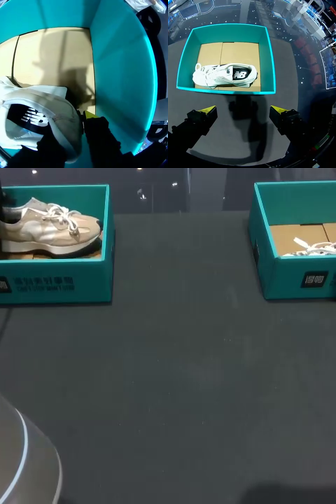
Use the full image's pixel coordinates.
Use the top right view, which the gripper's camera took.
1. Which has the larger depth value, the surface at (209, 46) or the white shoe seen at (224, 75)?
the surface at (209, 46)
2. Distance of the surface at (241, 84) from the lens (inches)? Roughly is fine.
12 inches
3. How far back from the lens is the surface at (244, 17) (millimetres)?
429 millimetres
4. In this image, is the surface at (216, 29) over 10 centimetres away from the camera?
yes
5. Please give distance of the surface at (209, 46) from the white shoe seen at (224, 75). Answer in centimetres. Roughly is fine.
26 centimetres
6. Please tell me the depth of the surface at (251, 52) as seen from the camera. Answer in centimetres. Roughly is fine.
39 centimetres
